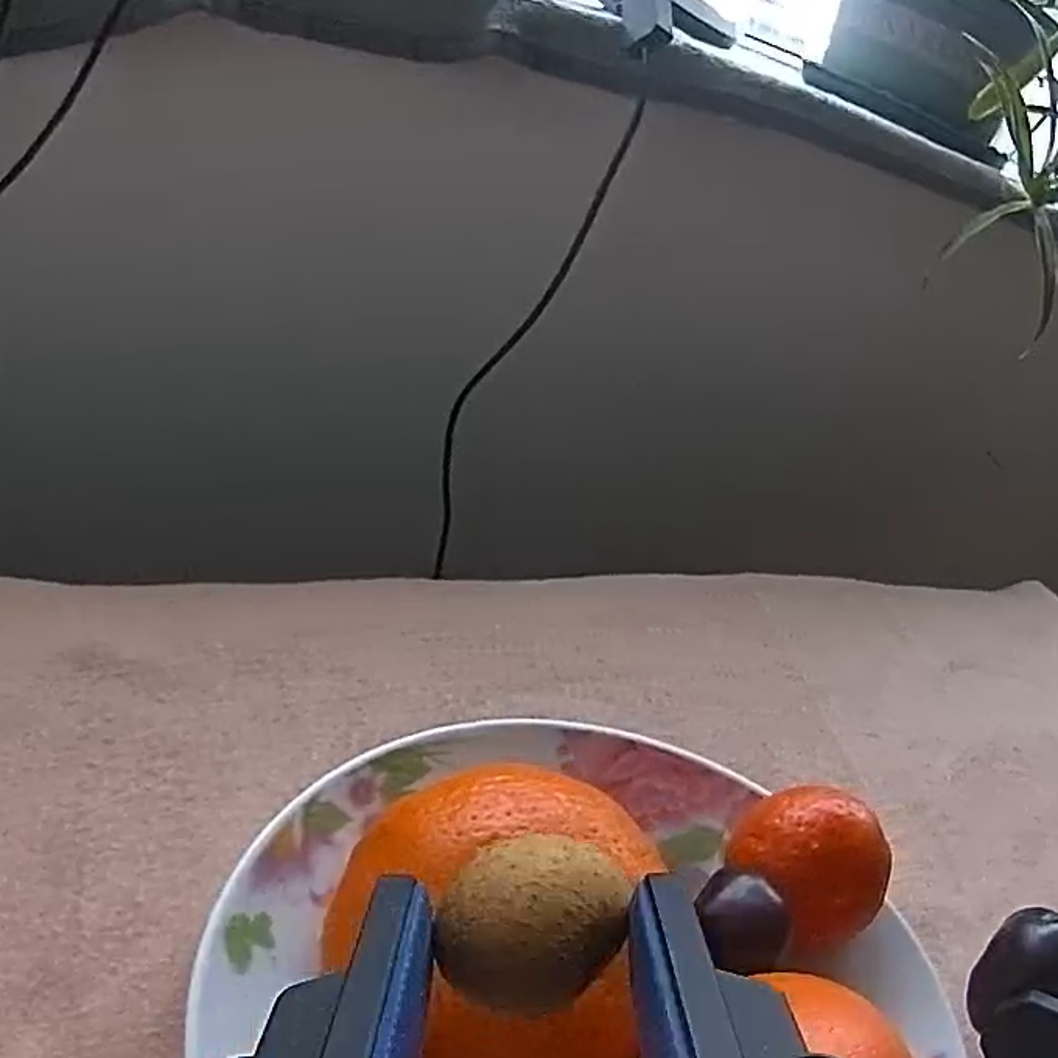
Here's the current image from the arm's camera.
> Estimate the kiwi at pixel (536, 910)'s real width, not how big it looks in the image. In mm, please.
A grasp on the kiwi at pixel (536, 910) requires a jaw opening of about 22 mm.
